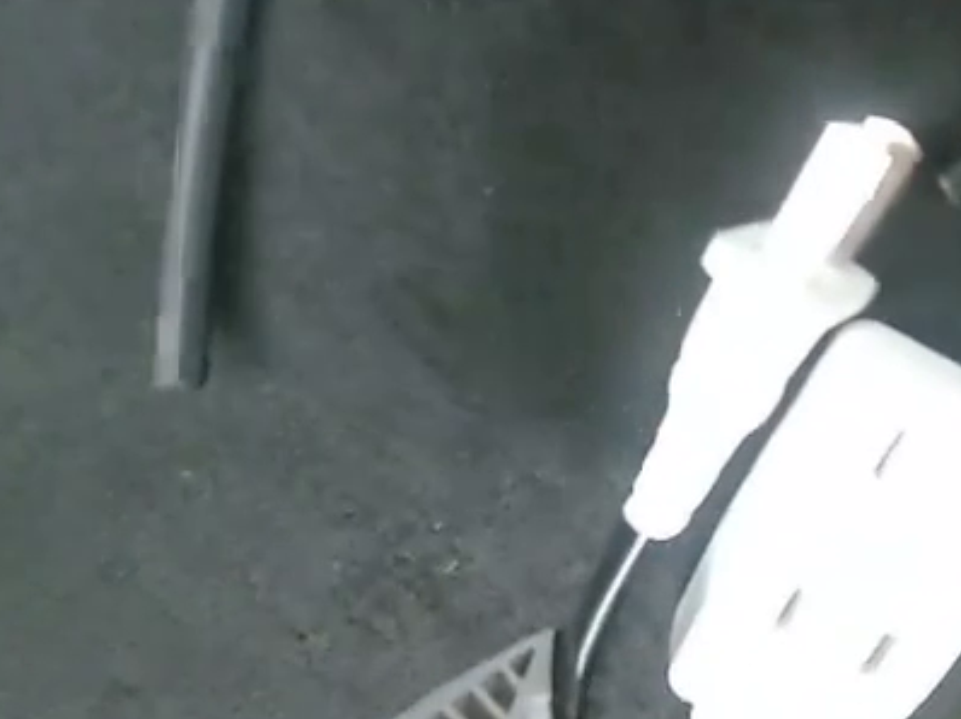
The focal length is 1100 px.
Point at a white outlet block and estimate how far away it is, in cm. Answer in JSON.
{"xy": [870, 544], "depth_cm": 11.9}
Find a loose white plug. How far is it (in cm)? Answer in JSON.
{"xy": [752, 355], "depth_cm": 11.9}
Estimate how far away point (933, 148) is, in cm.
12.1
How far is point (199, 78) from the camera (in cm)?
11.9
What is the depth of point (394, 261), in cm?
12.7
